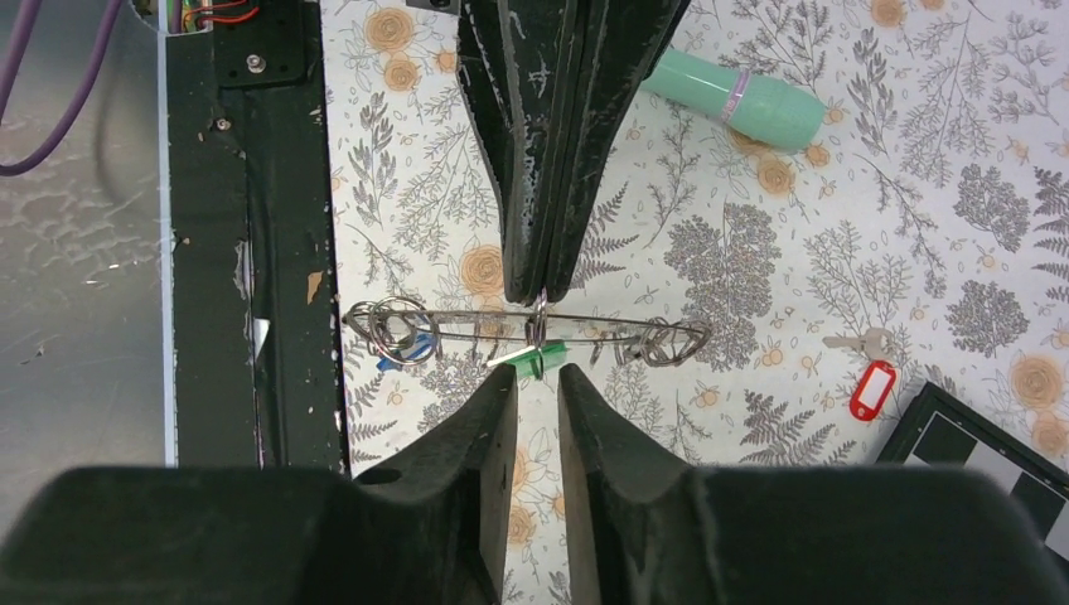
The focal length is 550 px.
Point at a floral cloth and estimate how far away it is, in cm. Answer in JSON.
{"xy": [893, 230], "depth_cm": 42.5}
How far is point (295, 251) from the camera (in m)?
0.416
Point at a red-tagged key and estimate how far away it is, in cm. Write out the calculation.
Location: (878, 381)
Endpoints: (857, 418), (888, 363)
Size in pixels = √((888 − 857)² + (418 − 363)²) = 63 px
Physical size ≈ 4.8 cm
Distance = focal length × physical size ÷ size in pixels = 550 × 4.8 ÷ 63 = 41.9 cm
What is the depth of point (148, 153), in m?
0.424
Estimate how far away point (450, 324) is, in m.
0.412
